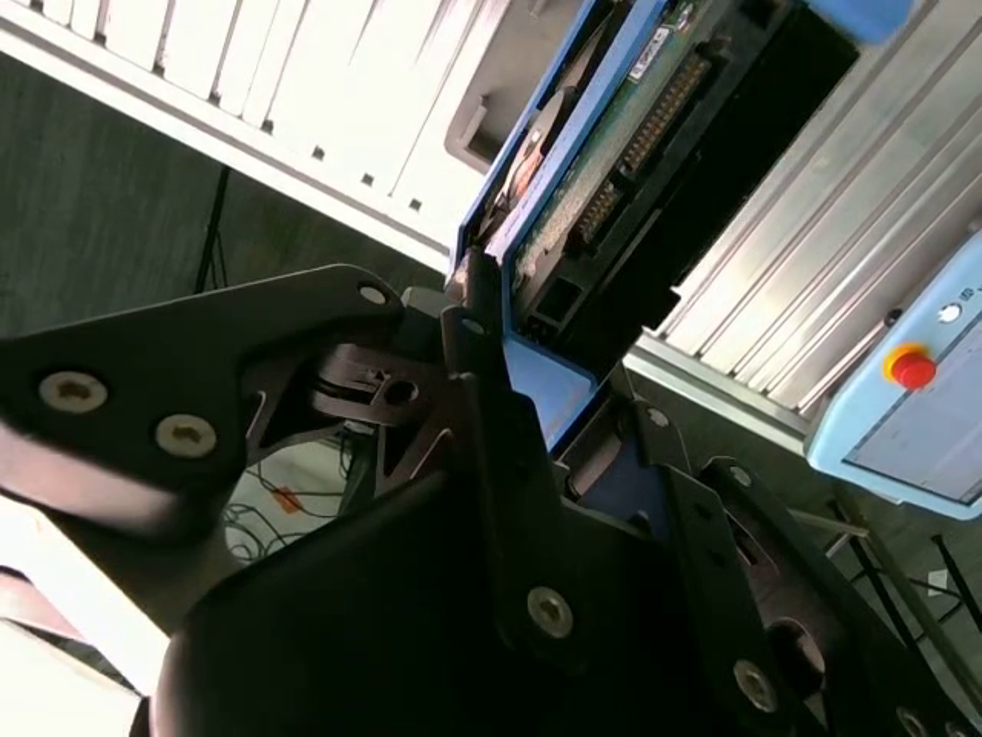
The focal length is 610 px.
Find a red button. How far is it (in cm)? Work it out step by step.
Position in the image: (913, 369)
Edge pixels: (893, 350), (927, 384)
Size in the image = √((927 − 893)² + (384 − 350)²) = 48 px
True size ≈ 3.7 cm
Depth = focal length × true size ÷ size in the image = 610 × 3.7 ÷ 48 = 47.0 cm
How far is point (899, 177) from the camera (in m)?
0.46
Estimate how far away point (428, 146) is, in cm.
44.8
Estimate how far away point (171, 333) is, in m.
0.08
